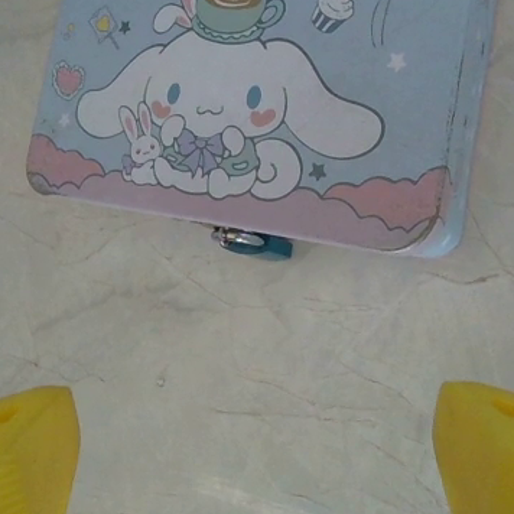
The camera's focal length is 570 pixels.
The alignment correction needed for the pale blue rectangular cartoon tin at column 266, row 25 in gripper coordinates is 0.6 cm right and 3.9 cm up.
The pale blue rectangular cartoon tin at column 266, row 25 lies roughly 14.4 cm from the fingertips.
